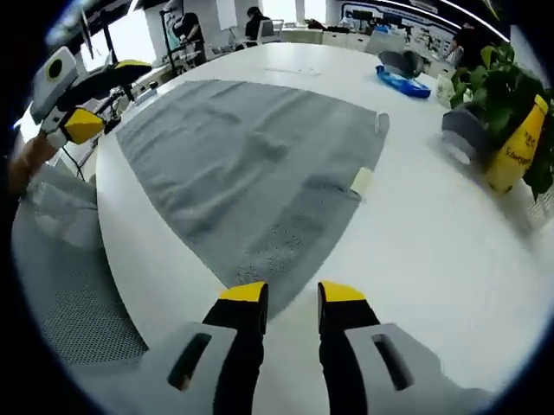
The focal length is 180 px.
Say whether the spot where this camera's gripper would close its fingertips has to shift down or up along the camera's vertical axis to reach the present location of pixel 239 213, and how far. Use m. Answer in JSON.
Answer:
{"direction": "up", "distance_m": 0.043}

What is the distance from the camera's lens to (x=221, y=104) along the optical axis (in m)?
0.322

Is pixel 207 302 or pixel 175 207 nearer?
pixel 207 302

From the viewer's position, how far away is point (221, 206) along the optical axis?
0.597 ft

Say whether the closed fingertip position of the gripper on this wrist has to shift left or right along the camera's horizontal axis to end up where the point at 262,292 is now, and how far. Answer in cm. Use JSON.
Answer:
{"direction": "left", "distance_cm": 2.5}

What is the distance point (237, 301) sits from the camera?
0.078 metres

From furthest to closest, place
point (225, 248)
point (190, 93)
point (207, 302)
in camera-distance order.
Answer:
1. point (190, 93)
2. point (225, 248)
3. point (207, 302)

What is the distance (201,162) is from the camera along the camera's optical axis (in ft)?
0.724

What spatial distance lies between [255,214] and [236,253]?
4.2 centimetres

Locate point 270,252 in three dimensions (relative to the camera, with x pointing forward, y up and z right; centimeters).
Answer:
(15.3, -4.4, -1.4)

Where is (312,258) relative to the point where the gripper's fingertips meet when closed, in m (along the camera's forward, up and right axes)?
(0.019, 0.007, 0.010)

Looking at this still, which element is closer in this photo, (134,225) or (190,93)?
(134,225)

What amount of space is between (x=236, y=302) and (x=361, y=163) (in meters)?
0.193

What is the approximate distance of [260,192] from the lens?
188 mm

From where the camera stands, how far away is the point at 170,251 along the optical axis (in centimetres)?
15.8

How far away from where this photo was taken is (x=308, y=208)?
0.174 m

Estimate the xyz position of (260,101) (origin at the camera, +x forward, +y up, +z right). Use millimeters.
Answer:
(307, 189, -50)

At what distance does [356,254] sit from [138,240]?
244 mm

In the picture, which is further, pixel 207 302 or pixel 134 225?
pixel 134 225

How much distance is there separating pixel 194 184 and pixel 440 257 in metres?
0.286

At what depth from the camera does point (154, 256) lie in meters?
0.155

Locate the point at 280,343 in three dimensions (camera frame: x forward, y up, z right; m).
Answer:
(0.110, -0.110, -0.006)

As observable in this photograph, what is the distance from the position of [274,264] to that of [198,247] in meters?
0.077

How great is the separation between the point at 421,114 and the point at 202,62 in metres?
2.680

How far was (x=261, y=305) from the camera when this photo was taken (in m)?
0.080

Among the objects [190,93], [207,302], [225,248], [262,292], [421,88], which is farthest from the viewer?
[190,93]

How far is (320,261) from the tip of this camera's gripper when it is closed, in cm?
2.5
